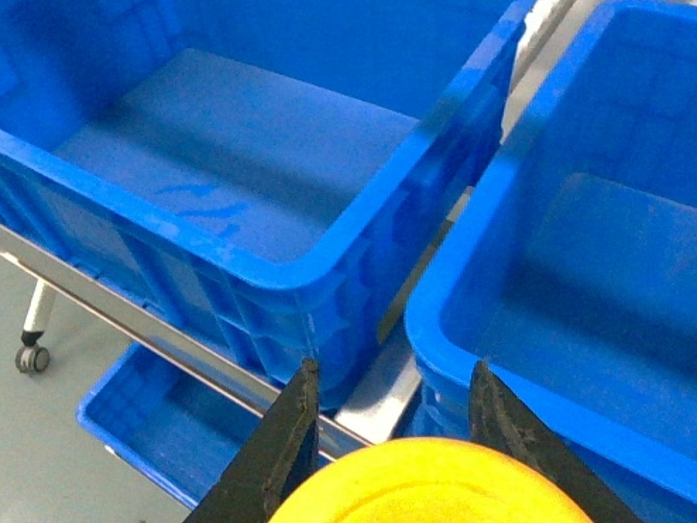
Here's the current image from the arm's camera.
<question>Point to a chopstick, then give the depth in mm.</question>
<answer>not visible</answer>
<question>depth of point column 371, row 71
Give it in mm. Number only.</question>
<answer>546</answer>
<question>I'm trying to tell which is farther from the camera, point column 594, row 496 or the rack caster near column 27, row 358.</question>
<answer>rack caster near column 27, row 358</answer>
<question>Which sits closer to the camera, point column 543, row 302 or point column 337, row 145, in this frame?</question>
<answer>point column 543, row 302</answer>
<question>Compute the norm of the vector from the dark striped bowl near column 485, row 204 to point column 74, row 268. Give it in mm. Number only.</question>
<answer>can't see any dark striped bowl</answer>
